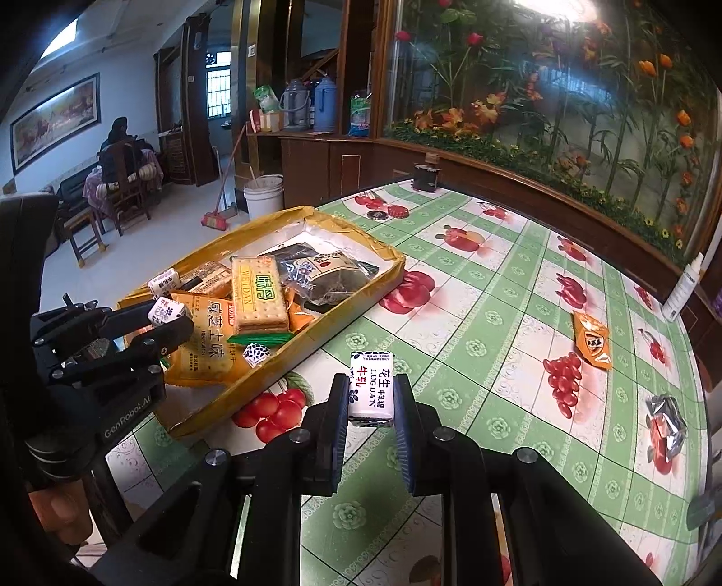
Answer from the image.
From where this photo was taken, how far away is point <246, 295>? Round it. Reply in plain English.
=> From the lens, point <246, 295> is about 0.23 m away.
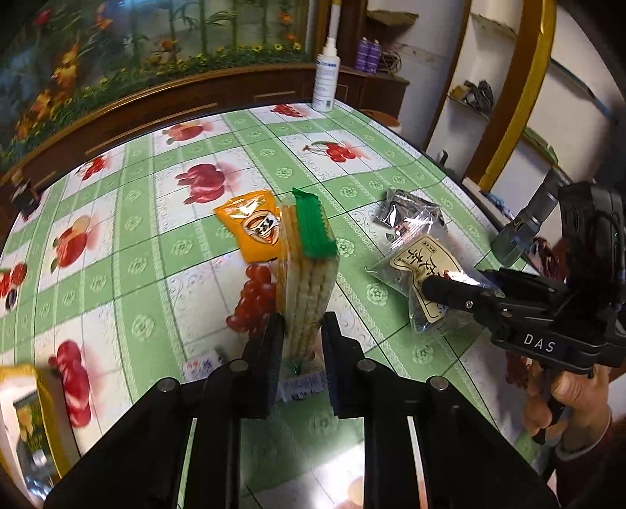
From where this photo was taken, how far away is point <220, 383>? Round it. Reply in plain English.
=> From the lens, point <220, 383> is about 0.07 m away.
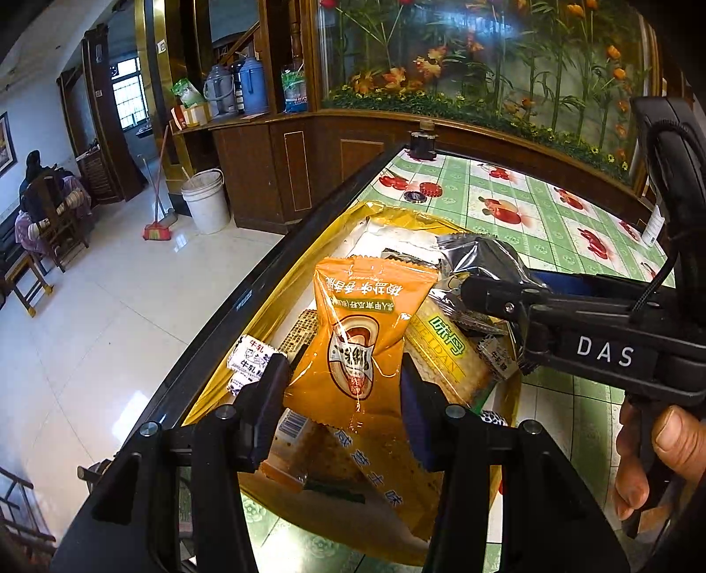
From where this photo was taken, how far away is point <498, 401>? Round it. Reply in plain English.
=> From the lens, point <498, 401> is about 0.16 m away.
